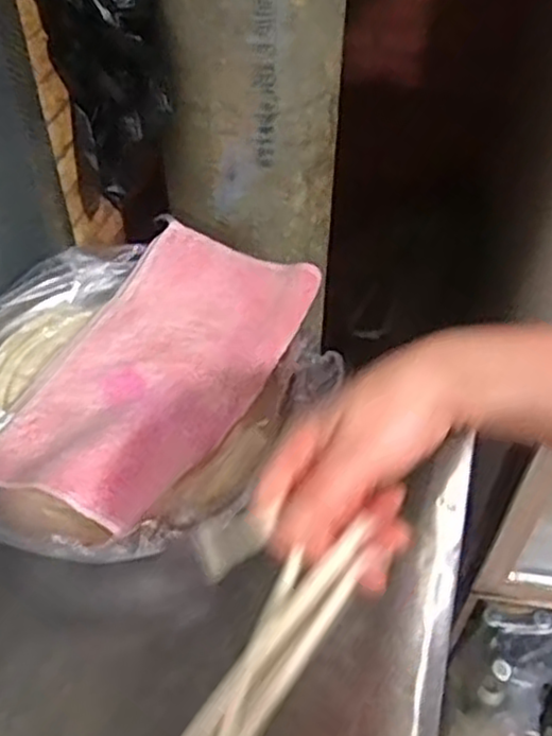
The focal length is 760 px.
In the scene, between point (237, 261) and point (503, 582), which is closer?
point (237, 261)

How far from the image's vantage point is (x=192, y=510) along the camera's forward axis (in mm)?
498

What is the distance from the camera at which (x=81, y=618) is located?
0.52 meters

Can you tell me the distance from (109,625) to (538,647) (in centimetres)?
74.7

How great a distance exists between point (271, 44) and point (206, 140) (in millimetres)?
105

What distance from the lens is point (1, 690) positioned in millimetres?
490

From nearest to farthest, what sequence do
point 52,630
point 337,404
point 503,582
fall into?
point 337,404 < point 52,630 < point 503,582

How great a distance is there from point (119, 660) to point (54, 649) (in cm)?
4.1

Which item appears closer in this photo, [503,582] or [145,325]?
[145,325]

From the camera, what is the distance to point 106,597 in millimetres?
526

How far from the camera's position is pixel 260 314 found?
601mm

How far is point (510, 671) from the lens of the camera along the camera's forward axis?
1.02 meters

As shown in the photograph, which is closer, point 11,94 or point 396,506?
point 396,506

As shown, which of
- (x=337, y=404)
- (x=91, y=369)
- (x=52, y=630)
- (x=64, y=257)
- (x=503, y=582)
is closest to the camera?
(x=337, y=404)

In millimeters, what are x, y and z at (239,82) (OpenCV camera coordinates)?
(-29, -226, 589)

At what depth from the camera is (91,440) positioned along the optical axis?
509 millimetres

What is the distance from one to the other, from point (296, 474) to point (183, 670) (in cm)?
22.4

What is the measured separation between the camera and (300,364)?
57.3 cm

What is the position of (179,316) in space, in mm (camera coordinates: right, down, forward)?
(-75, -41, 600)

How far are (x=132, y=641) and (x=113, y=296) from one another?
266mm

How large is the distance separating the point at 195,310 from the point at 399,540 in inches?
11.78

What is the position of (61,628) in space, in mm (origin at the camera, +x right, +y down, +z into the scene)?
(-138, 167, 513)

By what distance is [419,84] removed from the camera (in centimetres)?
103.4
